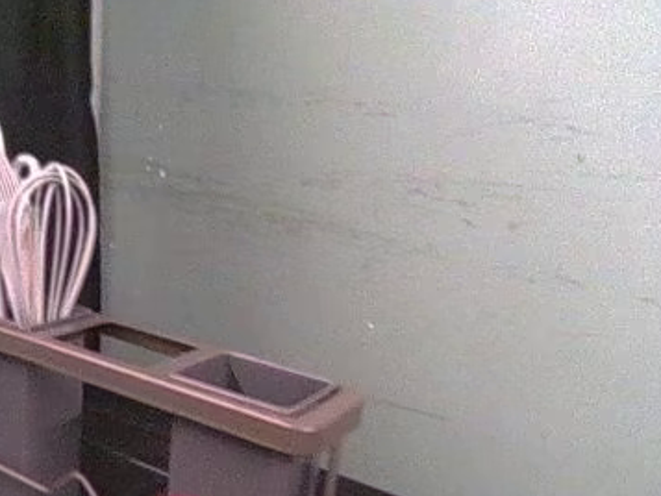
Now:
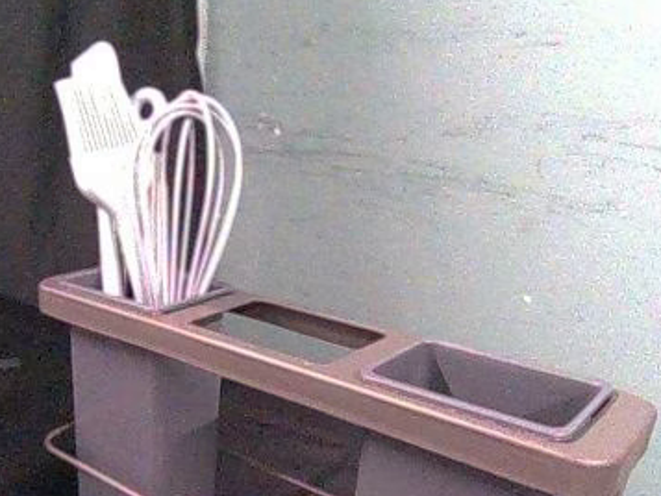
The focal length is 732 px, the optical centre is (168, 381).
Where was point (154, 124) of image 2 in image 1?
[27, 186]
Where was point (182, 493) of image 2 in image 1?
[51, 473]
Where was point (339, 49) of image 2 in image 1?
[214, 105]
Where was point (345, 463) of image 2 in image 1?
hidden
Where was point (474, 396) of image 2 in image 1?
[253, 391]
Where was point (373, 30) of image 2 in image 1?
[242, 91]
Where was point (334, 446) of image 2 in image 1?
hidden
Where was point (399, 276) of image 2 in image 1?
[266, 304]
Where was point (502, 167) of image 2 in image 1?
[348, 213]
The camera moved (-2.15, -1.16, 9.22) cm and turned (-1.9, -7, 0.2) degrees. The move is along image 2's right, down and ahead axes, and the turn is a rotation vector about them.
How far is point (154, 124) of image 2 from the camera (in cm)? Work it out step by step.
Match in image 1: (27, 186)
Lens distortion: small
With the camera's turn undone = (27, 186) rotated by (1.9, 7, -0.2) degrees = (116, 163)
Parallax in y = 163 − 124 = 39 px
Pixels from centre = 163 − 381 = -218 px
Depth = (focal length × move down − pixels from centre × move ahead) ÷ parallax = (732 × (-1.16) − (-218) × 9.22) ÷ 39 = (-849.12 − (-2009.96)) ÷ 39 = 1160.84 ÷ 39 = 29.8 cm
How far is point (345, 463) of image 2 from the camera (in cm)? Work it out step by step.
Match in image 1: hidden, so can't triangulate
Depth by eye ≈ 50.3 cm
